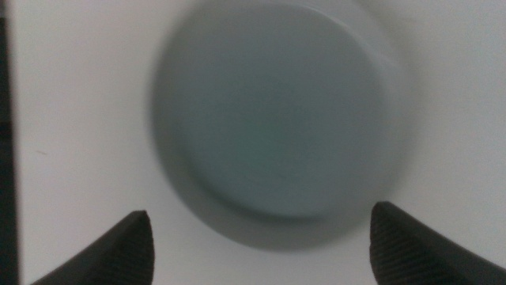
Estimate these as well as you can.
<question>Am I, at my fingertips, closer than 10 cm to the grey bowl at pixel x=276, y=119? (Y/N)</question>
<answer>N</answer>
